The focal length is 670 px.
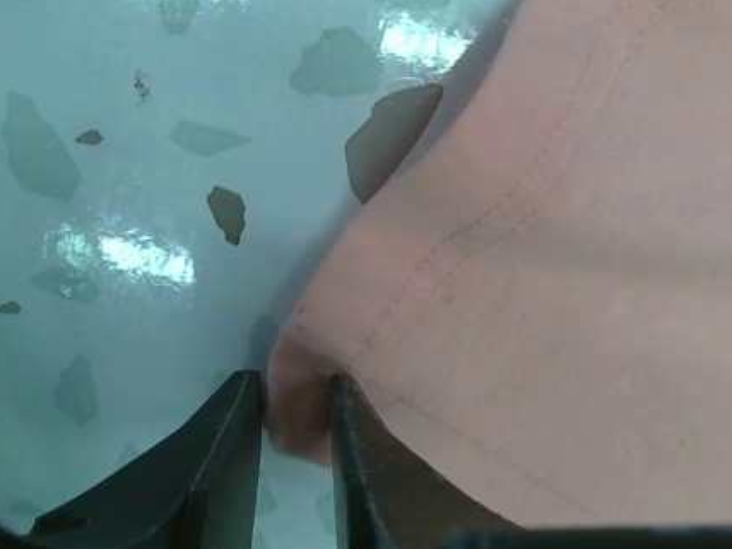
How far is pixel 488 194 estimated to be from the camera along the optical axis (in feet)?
0.45

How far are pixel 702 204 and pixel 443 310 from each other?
0.06m

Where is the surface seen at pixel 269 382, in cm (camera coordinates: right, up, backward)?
(-2.2, -2.4, -14.7)

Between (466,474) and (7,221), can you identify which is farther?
(466,474)

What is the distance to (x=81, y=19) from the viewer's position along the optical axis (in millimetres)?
123

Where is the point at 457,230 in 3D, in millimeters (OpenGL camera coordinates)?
(19, 9, -139)

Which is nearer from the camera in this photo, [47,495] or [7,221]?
[7,221]

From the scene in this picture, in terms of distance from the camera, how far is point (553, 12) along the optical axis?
12.8cm

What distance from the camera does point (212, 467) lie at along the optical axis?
0.298ft

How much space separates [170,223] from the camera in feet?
0.45

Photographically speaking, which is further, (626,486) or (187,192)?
(626,486)

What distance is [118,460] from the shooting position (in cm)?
15.3

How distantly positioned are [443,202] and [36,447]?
0.354ft

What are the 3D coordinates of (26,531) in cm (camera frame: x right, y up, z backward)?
(-8.3, -6.3, -15.7)

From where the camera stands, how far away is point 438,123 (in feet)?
0.44

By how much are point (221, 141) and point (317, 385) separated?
0.06 metres

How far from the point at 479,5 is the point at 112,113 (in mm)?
74

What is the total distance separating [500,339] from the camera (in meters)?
0.15

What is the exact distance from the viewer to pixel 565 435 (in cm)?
15.8

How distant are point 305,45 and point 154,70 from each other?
1.16 inches

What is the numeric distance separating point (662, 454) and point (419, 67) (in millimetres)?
109
